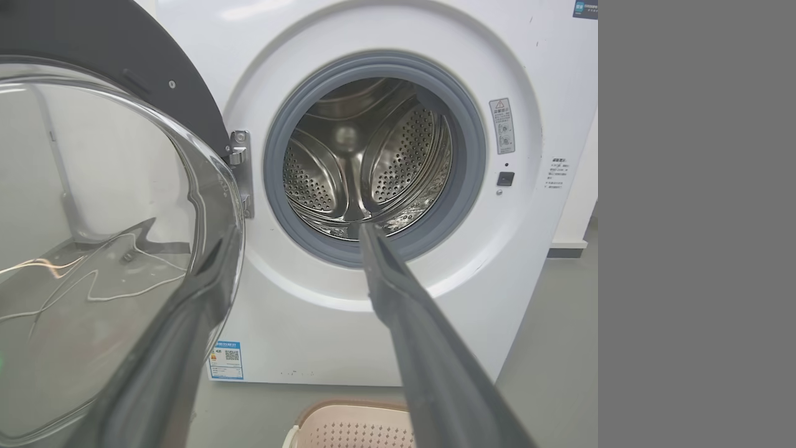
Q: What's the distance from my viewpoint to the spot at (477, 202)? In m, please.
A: 0.487 m.
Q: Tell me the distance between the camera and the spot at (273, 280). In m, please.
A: 0.547 m.
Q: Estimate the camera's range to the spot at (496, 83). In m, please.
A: 0.407 m.
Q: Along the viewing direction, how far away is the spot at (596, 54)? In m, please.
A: 0.369 m.
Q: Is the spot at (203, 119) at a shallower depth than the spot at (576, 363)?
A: Yes.
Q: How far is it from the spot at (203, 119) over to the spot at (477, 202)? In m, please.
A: 0.429 m.
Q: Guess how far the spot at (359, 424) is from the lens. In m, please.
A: 0.505 m.
